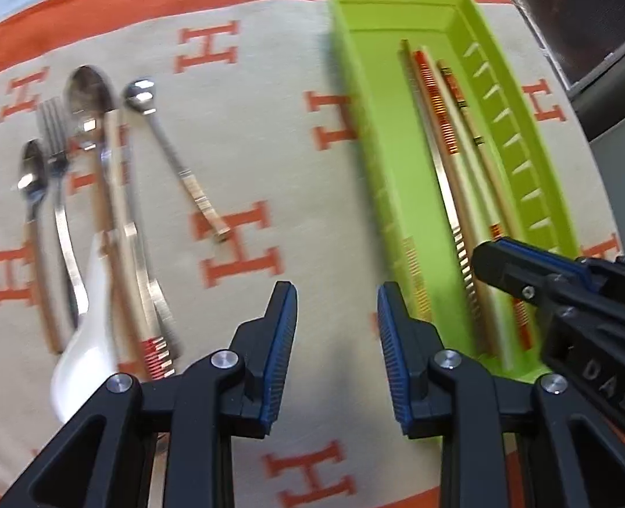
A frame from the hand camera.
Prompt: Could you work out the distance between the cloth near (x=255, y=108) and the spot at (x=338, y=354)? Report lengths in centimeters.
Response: Approx. 15.6 cm.

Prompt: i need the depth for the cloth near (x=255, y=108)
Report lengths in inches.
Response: Approx. 8.3 in.

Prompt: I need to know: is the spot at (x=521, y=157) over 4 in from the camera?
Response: Yes.

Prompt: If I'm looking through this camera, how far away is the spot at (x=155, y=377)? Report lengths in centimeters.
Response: Approx. 18.0 cm.

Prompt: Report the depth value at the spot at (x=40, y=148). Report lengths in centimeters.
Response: Approx. 18.6 cm.

